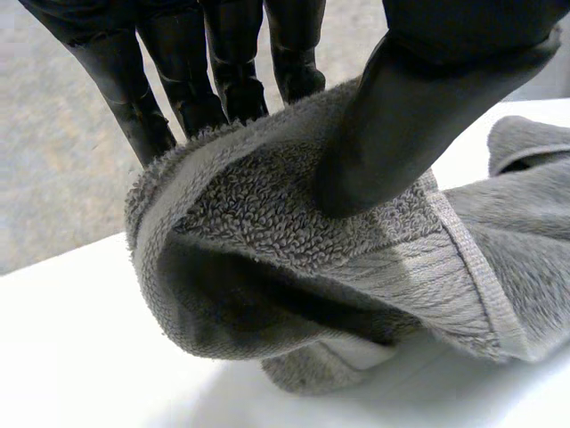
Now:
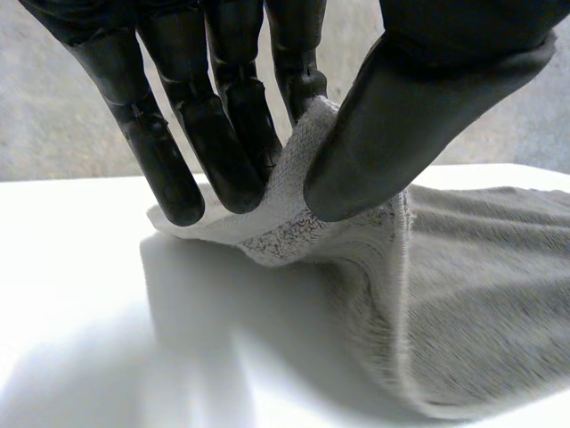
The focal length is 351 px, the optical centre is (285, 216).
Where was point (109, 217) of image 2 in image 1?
[93, 284]
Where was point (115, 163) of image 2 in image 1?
[94, 228]
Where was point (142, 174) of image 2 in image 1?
[121, 231]
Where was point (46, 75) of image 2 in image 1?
[5, 171]
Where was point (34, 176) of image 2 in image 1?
[24, 263]
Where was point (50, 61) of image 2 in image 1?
[4, 158]
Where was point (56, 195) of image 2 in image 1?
[46, 277]
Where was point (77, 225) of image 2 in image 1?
[65, 301]
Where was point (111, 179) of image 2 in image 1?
[94, 245]
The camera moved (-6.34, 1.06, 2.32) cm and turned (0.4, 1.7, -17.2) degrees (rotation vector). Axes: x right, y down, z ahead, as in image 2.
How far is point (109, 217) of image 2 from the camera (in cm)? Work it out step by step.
Same point in image 1: (93, 284)
Lens distortion: small
Without the rotation = (93, 284) rotated by (-0.4, -1.7, 17.2) degrees = (67, 225)
Parallax in x = 67 − 109 = -42 px
Pixels from centre = 67 − 285 = -218 px
Depth = (focal length × move right − pixels from centre × move ahead) ÷ parallax = (351 × (-6.34) − (-218) × 2.32) ÷ (-42) = (-2225.34 − (-505.76)) ÷ (-42) = -1719.58 ÷ (-42) = 40.9 cm
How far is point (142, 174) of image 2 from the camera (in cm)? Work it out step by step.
Same point in image 1: (121, 231)
Lens distortion: small
Without the rotation = (121, 231) rotated by (-0.4, -1.7, 17.2) degrees = (111, 182)
Parallax in x = 111 − 142 = -31 px
Pixels from centre = 111 − 285 = -174 px
Depth = (focal length × move right − pixels from centre × move ahead) ÷ parallax = (351 × (-6.34) − (-174) × 2.32) ÷ (-31) = (-2225.34 − (-403.68)) ÷ (-31) = -1821.66 ÷ (-31) = 58.8 cm
